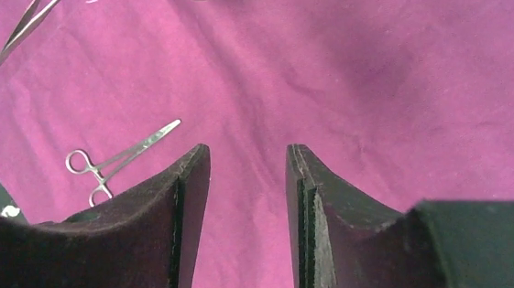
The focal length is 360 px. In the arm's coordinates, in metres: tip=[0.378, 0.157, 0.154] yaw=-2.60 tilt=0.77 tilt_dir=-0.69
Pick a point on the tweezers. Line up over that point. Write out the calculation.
Tweezers: at (28, 24)
Where the gripper would land: (304, 104)
Gap right in the picture ≈ -0.257 m
Gap up in the picture ≈ 0.064 m
Picture right, in the arm's axes = (cos(yaw), sin(yaw)) = (cos(-2.60), sin(-2.60)) = (-0.857, -0.516)
Picture up, in the arm's axes = (-sin(yaw), cos(yaw)) = (0.516, -0.857)
Move = gap right * picture right + gap up * picture up = -0.257 * (-0.857, -0.516) + 0.064 * (0.516, -0.857) = (0.253, 0.078) m
New position = tip + move = (0.378, 0.157) + (0.253, 0.078) = (0.631, 0.235) m
Distance to move = sqrt(0.253^2 + 0.078^2) = 0.265 m
Lined up to begin with (within 0.02 m)? 0.265 >= 0.02, so no
